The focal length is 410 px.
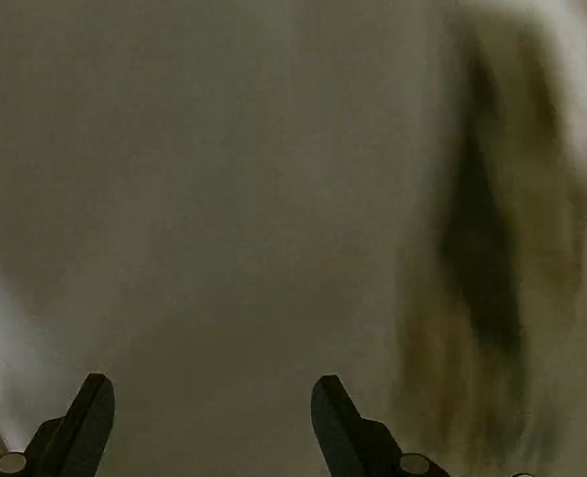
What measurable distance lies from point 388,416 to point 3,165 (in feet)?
0.838

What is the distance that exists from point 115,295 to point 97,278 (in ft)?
0.045

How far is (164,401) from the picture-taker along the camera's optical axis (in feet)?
0.697

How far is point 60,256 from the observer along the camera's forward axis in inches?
7.95

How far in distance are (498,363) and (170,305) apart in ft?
0.529

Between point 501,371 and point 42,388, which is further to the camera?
point 42,388

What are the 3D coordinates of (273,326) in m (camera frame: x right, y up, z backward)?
(-0.009, -0.040, -0.185)

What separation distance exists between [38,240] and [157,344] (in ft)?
0.305

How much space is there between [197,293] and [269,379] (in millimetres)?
55

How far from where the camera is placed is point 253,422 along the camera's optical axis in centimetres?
20.3

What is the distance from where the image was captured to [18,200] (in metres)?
0.201

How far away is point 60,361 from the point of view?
224 mm

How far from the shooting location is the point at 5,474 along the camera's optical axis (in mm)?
57

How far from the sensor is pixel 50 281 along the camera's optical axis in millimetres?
208

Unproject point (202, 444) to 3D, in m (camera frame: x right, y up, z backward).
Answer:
(-0.049, -0.119, -0.214)

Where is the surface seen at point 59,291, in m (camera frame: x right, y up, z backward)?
(-0.134, -0.029, -0.208)

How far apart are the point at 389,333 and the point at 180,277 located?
10.0 centimetres

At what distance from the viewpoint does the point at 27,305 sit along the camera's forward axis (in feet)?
0.716

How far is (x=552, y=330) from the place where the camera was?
0.160 meters
